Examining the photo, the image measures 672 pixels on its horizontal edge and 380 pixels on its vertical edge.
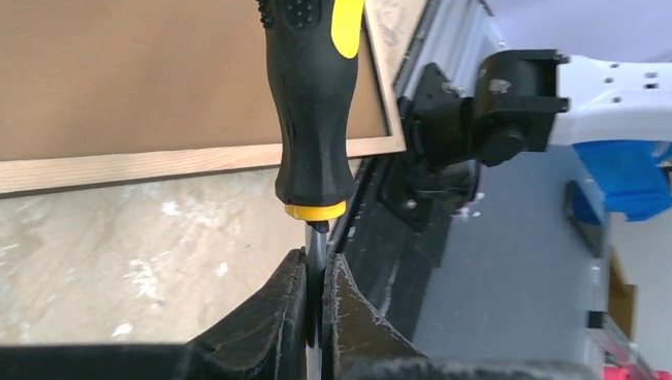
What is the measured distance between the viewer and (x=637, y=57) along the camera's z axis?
622mm

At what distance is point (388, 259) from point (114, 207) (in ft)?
0.794

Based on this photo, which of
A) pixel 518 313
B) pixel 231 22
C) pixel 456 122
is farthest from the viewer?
pixel 518 313

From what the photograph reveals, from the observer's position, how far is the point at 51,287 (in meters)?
0.234

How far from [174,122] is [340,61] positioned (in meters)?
0.213

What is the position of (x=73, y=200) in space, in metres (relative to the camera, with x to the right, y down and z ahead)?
(-0.147, 0.006, 0.248)

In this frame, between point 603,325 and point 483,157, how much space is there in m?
0.487

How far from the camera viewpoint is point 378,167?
1.396 feet

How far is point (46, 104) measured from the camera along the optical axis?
0.237 m

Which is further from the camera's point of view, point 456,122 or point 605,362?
point 605,362

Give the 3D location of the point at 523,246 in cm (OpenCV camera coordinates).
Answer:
(25.8, 7.7, 60.4)

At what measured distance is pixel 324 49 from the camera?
96mm

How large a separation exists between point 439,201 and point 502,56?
0.539 ft

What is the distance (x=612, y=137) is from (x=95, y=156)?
14.73 inches

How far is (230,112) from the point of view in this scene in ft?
1.030

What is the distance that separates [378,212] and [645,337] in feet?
7.345

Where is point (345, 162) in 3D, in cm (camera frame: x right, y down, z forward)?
(0.2, -0.7, 11.2)

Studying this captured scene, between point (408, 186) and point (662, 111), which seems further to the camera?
point (408, 186)

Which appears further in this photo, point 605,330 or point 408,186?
point 605,330

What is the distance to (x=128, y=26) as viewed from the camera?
0.274m

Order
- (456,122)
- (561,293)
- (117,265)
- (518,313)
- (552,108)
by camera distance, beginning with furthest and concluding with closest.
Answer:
(561,293), (518,313), (456,122), (552,108), (117,265)

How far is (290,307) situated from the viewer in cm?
9.7

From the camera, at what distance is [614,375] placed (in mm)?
738
